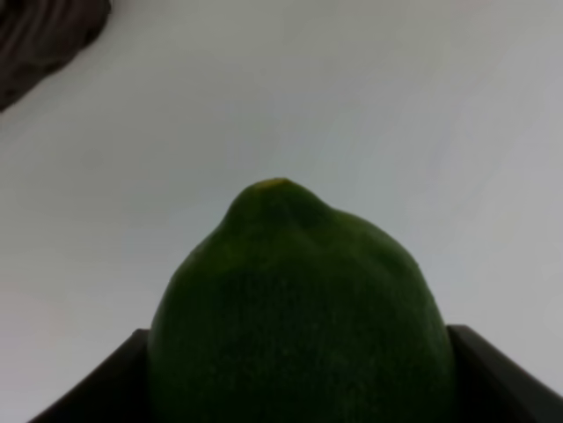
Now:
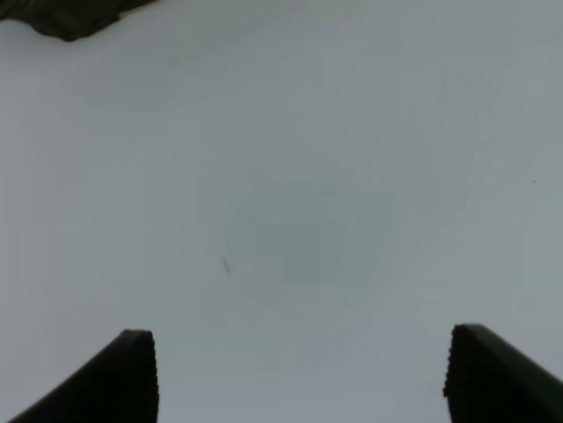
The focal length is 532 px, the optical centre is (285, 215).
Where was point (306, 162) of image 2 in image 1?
out of view
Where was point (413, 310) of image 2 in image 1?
out of view
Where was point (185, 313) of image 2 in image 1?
out of view
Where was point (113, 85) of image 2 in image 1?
out of view
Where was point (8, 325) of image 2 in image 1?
out of view
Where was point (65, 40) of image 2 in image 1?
out of view
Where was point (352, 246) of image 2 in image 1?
out of view
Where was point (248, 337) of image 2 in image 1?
out of view
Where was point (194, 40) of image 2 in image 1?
out of view
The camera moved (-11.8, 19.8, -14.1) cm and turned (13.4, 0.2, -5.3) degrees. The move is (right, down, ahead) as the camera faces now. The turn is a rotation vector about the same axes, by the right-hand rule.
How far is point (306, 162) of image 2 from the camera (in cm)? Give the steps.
Match in image 1: out of view, so can't triangulate
Estimated depth ≈ 38.0 cm
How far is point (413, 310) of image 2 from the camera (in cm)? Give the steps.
Match in image 1: out of view, so can't triangulate
Estimated depth ≈ 37.3 cm
